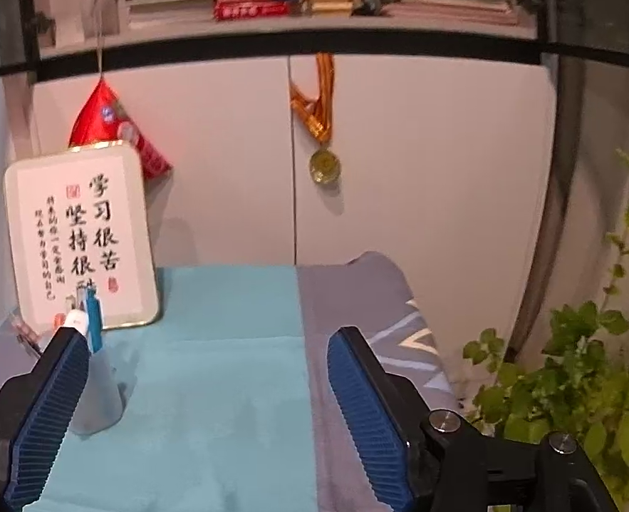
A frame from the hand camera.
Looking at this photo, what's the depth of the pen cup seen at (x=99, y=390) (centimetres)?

Approximately 35.7 cm.

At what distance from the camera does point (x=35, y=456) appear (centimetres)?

Approximately 6.9 cm.

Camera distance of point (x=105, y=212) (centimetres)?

Approximately 51.3 cm.

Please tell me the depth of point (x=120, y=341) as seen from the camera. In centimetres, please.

Approximately 50.4 cm.

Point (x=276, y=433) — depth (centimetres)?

Approximately 40.0 cm.

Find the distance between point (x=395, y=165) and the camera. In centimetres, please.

Approximately 80.5 cm.

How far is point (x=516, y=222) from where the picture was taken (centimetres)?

Approximately 87.1 cm.

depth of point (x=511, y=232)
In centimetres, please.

Approximately 88.2 cm.

